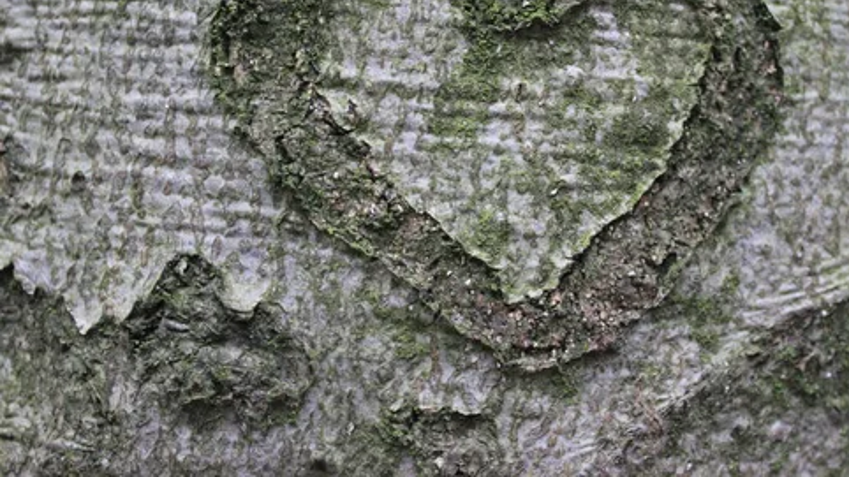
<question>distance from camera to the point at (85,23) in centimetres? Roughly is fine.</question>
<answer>42</answer>
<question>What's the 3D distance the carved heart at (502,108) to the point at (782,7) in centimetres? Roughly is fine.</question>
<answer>8</answer>
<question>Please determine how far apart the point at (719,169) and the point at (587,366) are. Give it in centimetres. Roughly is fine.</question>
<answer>6</answer>
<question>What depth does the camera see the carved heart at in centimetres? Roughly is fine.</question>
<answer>41</answer>
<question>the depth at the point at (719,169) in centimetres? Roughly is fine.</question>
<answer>42</answer>
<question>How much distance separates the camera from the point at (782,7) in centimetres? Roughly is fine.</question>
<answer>43</answer>
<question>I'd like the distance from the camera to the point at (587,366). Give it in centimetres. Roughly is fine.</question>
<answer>42</answer>
